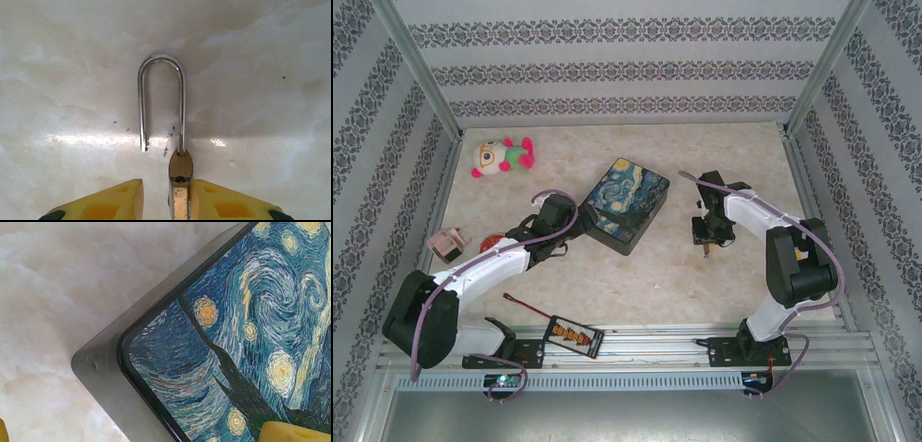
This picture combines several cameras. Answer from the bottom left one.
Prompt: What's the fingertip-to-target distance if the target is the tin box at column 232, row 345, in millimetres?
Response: About 84 mm from the tin box at column 232, row 345.

